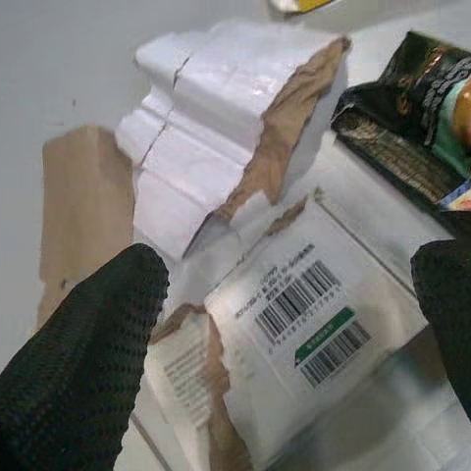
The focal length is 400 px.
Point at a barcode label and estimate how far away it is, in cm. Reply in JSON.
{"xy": [351, 339], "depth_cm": 13.6}
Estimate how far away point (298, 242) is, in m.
0.162
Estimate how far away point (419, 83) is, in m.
0.154
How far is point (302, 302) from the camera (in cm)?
14.9
